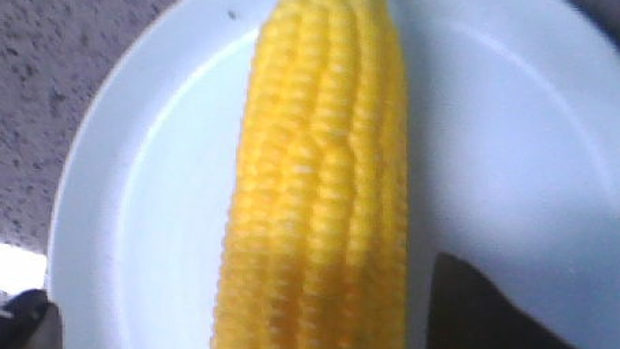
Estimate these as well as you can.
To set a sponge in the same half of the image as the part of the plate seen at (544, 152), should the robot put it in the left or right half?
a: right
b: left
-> a
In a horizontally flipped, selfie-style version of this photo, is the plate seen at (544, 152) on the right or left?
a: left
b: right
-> a
